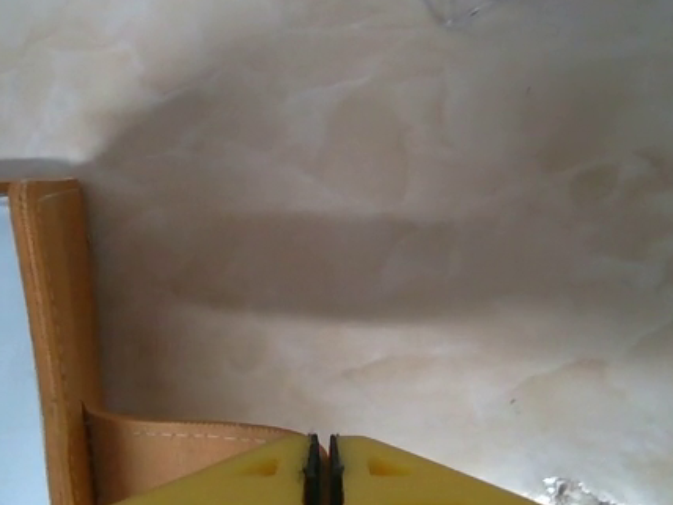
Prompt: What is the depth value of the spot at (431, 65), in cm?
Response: 13.4

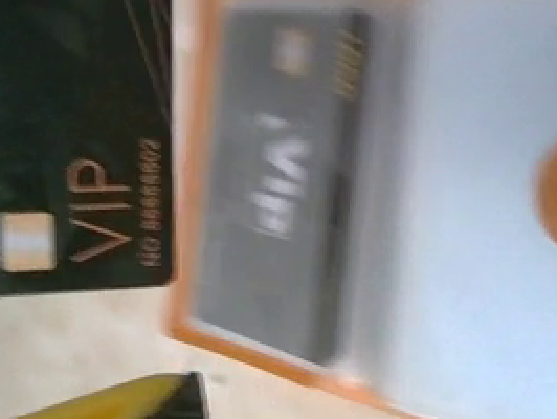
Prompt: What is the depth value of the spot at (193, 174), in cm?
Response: 24.9

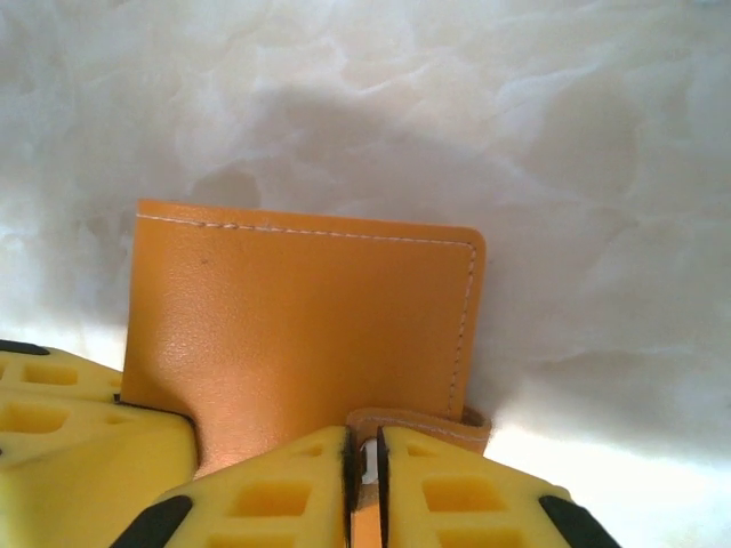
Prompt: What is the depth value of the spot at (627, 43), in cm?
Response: 9.3

